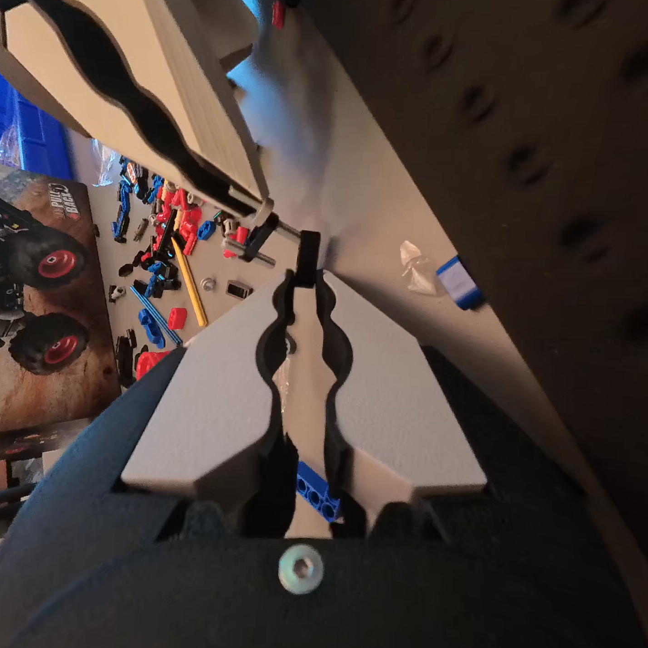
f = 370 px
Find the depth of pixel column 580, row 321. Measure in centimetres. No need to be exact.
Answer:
Looks like 8 cm.
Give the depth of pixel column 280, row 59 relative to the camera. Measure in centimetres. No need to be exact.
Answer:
Approximately 17 cm.
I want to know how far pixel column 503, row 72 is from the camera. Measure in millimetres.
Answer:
Around 88 mm.
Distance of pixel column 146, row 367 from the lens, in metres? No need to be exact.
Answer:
Pixel column 146, row 367 sits about 0.24 m away.
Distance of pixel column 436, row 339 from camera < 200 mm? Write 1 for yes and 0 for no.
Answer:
1
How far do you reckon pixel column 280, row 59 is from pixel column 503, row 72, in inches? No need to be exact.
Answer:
Roughly 5 in in a straight line.
